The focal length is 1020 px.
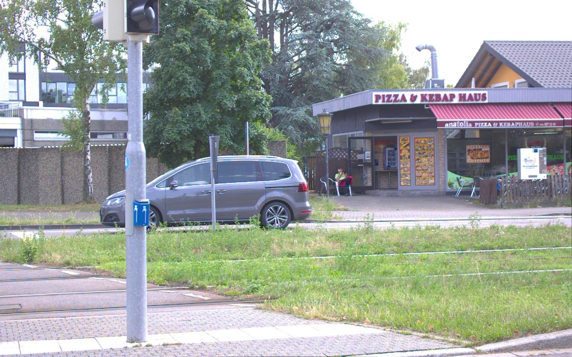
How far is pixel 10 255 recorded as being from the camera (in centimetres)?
1587

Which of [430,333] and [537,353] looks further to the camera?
[430,333]

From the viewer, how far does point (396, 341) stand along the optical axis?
809 cm

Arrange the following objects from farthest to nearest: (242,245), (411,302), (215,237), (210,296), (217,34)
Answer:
(217,34)
(215,237)
(242,245)
(210,296)
(411,302)

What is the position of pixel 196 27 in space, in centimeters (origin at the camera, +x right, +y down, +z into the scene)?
(-290, -485, 3388)

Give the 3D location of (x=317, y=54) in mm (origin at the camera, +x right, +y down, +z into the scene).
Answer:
(2004, -7176, 61361)

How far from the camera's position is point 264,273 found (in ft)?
42.8

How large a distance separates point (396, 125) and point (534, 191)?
7527 mm

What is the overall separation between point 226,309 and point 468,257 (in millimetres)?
6202

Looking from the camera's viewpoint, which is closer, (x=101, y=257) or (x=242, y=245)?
(x=101, y=257)

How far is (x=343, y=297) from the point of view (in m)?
10.3

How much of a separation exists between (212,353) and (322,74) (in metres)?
62.3

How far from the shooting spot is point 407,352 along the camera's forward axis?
301 inches

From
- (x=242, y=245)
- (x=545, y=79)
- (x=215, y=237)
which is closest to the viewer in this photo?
(x=242, y=245)

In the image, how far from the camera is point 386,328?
869 cm

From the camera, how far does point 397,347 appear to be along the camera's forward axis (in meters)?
7.92

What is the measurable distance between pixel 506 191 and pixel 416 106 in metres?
5.83

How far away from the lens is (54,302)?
10.8m

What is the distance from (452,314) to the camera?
9.01 m

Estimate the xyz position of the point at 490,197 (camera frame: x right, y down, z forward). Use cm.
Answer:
(709, 77, 3514)

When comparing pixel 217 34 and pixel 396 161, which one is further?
pixel 396 161

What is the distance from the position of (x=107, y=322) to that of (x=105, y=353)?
5.30 feet

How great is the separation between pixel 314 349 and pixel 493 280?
16.2 feet
